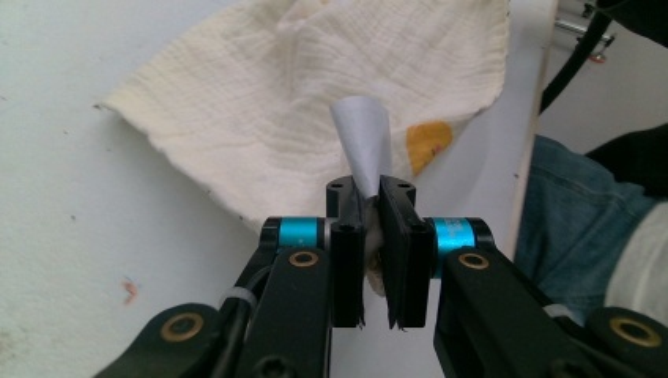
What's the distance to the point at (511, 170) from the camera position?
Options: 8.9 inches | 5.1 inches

8.9 inches

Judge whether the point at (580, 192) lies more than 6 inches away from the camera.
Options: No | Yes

Yes

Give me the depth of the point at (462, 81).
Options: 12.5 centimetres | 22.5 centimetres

22.5 centimetres

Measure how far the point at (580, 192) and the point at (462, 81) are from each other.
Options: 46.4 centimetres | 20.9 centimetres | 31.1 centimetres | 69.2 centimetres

20.9 centimetres

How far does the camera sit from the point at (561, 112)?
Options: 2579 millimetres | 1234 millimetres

1234 millimetres

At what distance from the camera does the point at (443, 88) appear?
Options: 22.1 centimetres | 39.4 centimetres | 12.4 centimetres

22.1 centimetres

